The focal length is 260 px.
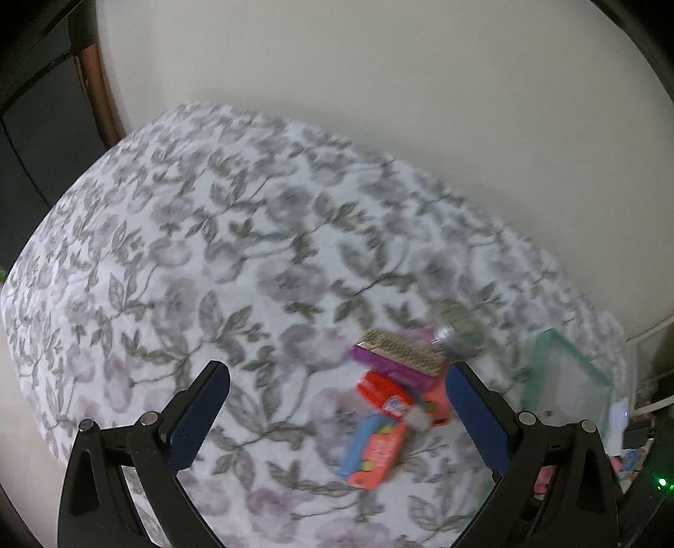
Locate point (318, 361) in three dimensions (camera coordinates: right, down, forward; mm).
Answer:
(-17, 68, 242)

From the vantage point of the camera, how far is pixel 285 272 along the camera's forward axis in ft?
0.916

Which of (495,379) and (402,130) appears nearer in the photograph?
(495,379)

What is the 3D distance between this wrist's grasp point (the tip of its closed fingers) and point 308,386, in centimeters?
11.7

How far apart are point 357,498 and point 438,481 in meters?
0.086

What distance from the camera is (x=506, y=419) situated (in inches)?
2.54

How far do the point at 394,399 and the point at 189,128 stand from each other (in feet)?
1.953

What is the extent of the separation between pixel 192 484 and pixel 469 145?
567 mm

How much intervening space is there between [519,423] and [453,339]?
0.160 m

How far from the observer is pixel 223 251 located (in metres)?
0.282

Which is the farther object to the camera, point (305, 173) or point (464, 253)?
point (305, 173)

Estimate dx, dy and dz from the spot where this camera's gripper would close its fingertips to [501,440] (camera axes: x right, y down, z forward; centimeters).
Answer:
(5.3, 1.4, -7.0)

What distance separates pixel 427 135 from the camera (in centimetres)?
35.0

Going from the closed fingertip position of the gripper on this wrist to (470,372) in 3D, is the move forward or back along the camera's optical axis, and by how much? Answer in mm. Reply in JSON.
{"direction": "back", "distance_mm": 36}

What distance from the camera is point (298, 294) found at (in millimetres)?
270

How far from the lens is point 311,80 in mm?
354

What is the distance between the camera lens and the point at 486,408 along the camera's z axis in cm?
7.3

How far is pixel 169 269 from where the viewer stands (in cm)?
26.3

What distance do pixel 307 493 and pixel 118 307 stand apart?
294 mm

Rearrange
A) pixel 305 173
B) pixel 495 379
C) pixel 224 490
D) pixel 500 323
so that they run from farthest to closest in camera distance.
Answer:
pixel 305 173
pixel 500 323
pixel 495 379
pixel 224 490

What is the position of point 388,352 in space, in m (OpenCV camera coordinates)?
(0.048, 0.058, 0.230)

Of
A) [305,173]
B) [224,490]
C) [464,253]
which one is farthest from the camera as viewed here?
[305,173]

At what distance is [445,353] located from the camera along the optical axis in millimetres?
227

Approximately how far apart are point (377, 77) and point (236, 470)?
546 mm

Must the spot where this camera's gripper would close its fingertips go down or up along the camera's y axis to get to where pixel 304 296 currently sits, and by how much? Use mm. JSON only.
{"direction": "up", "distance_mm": 27}

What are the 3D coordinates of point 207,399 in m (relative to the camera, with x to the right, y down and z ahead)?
(-0.049, 0.042, 0.084)
